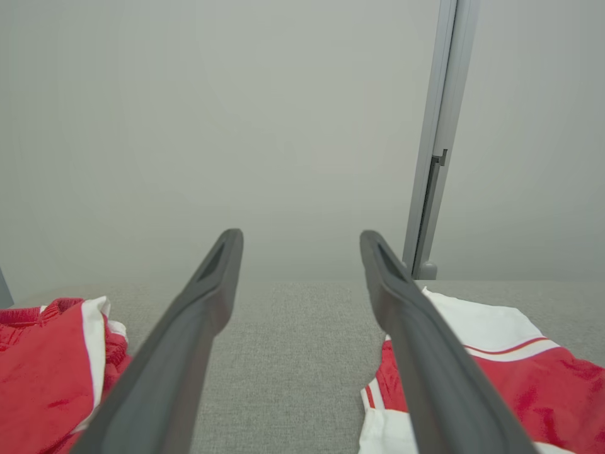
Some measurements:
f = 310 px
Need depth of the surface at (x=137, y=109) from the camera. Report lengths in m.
About 0.583 m.
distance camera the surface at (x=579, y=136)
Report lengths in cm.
Around 59.7 cm.
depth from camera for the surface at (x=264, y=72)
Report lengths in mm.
I'd say 560 mm.
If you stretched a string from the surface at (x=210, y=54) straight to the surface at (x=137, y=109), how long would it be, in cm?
I get 17.6 cm.
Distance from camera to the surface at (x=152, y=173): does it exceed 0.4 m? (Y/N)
Y.
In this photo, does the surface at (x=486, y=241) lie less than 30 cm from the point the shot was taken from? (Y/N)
N.
